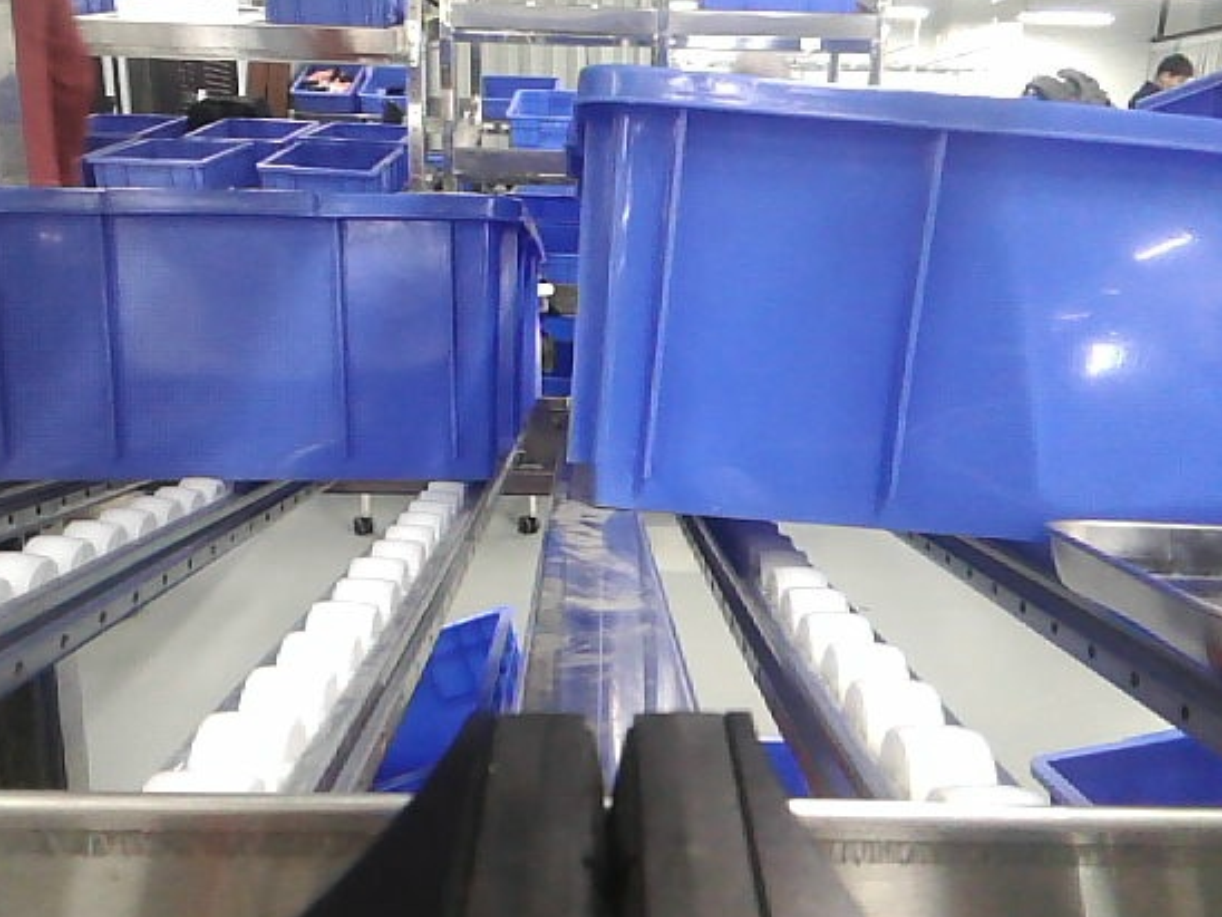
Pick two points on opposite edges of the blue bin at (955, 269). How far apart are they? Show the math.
Actual size ~ 17.4 cm
Endpoints: (933, 531), (970, 95)
Size in pixels = sqrt((970 - 933)**2 + (531 - 95)**2) = 438 px
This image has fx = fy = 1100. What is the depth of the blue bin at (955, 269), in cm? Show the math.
Distance = focal length * actual size / size in pixels = 1100 * 17.4 / 438 = 43.7 cm
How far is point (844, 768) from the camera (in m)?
0.316
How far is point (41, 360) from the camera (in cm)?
66.2
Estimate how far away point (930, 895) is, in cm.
17.9
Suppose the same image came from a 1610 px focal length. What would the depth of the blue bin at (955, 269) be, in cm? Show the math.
Distance = focal length * actual size / size in pixels = 1610 * 17.4 / 438 = 64.0 cm
